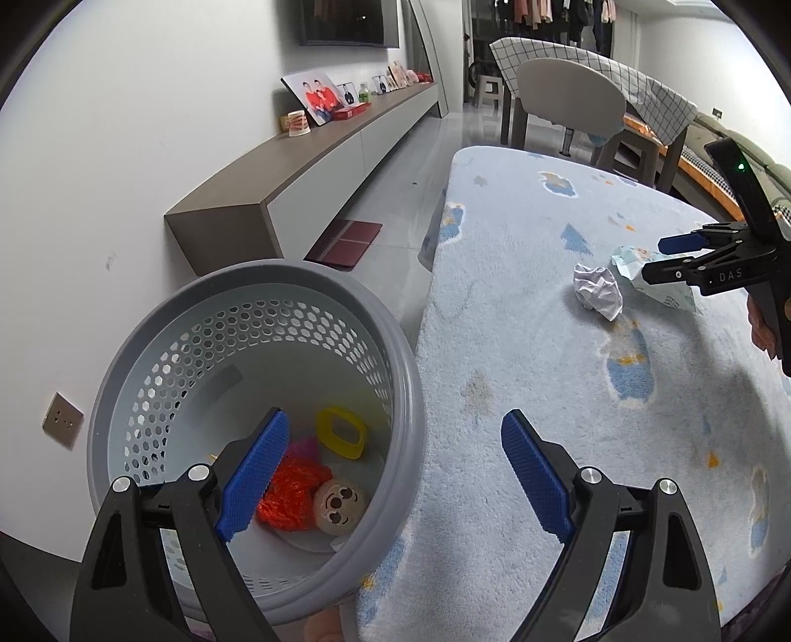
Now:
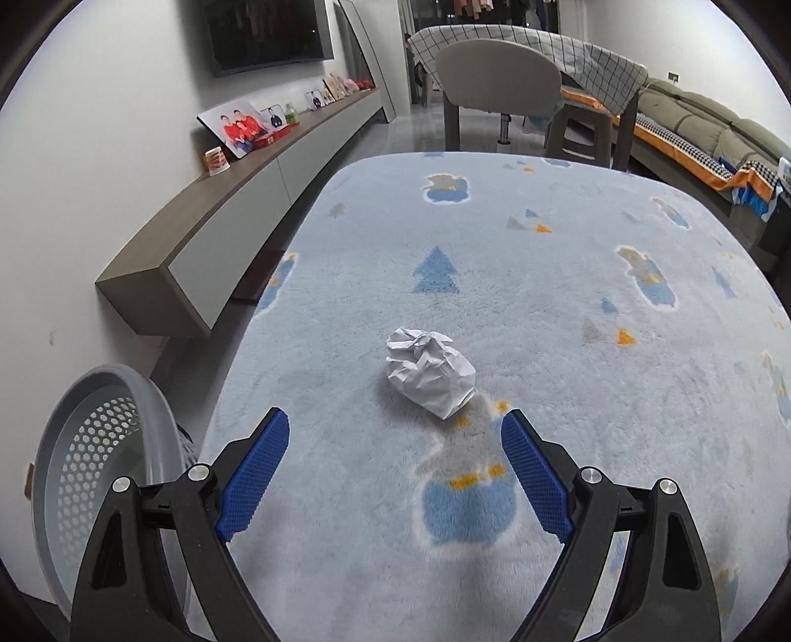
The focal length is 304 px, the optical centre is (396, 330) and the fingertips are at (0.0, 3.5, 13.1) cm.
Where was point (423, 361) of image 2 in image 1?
[602, 282]
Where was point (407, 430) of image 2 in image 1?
[589, 327]
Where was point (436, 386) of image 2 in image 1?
[609, 298]
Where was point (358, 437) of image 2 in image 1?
[561, 329]
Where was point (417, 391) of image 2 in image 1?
[597, 301]
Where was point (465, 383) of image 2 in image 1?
[620, 301]
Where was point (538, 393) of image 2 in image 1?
[649, 320]
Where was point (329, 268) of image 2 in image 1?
[497, 220]
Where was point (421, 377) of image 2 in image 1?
[601, 291]
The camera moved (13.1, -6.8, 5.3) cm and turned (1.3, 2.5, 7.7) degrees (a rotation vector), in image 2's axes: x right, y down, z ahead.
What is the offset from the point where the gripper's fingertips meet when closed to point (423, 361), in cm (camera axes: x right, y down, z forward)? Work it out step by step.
In image 1: (602, 282)
Lens distortion: too large to triangulate
Estimated depth ≈ 14.8 cm
Right of the camera = (x - centre x) * depth / focal length = (423 - 396) * 14.8 / 304 = 1.3 cm
Down from the camera = (y - centre y) * depth / focal length = (361 - 330) * 14.8 / 304 = 1.5 cm
Offset = (right, down, depth) - fingertips = (1.3, 1.5, 14.8) - (0.0, 3.5, 13.1) = (1.3, -2.0, 1.7) cm
Between the fingers? no
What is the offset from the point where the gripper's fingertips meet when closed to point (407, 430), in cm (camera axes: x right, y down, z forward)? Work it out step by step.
In image 1: (589, 327)
Lens distortion: too large to triangulate
Estimated depth ≈ 15.1 cm
Right of the camera = (x - centre x) * depth / focal length = (407 - 396) * 15.1 / 304 = 0.5 cm
Down from the camera = (y - centre y) * depth / focal length = (430 - 330) * 15.1 / 304 = 5.0 cm
Offset = (right, down, depth) - fingertips = (0.5, 5.0, 15.1) - (0.0, 3.5, 13.1) = (0.5, 1.5, 2.0) cm
Between the fingers? no
